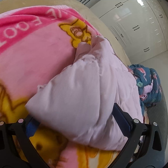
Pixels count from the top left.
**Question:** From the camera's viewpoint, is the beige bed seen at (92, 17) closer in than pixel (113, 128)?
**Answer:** No.

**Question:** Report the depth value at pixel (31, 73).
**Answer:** 11.9 centimetres.

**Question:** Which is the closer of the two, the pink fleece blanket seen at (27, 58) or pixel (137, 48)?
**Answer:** The pink fleece blanket seen at (27, 58).

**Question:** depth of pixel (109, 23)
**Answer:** 166.1 centimetres.

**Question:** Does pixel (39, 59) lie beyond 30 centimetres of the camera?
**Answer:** No.

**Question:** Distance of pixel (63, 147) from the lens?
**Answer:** 11.9 centimetres.

